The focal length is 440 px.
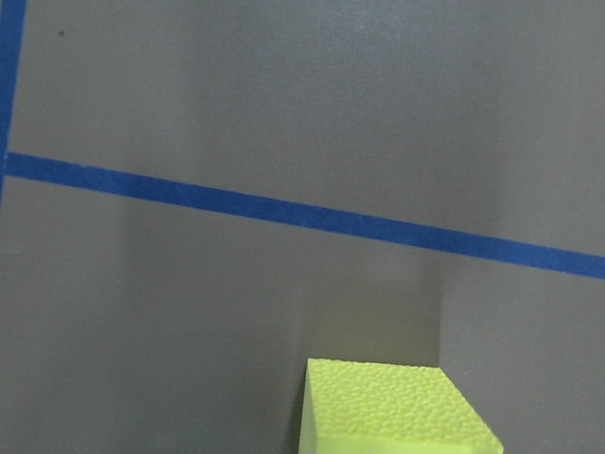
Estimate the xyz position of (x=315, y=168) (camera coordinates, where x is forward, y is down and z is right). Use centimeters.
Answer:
(18.7, -2.4, 0.5)

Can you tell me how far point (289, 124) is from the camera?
185 millimetres

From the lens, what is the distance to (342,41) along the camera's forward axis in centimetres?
18.2

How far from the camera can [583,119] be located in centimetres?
18.9

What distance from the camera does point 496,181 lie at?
0.625 ft

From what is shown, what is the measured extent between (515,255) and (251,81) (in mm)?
138

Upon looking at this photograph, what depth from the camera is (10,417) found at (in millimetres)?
194

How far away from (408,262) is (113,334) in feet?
0.439

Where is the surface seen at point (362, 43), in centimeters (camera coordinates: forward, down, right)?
(18.2, -7.6, 2.5)

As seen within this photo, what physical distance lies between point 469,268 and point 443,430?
7.5cm

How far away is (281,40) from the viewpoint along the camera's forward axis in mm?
181

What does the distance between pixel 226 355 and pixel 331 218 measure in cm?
7.7

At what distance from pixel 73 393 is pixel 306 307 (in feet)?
0.364

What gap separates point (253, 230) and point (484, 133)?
0.354ft

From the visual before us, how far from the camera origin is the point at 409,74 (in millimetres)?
184

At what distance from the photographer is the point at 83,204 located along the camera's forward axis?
185 mm

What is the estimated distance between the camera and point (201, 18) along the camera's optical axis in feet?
0.588

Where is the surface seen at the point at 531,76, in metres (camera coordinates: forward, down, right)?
(0.186, -0.064, 0.098)
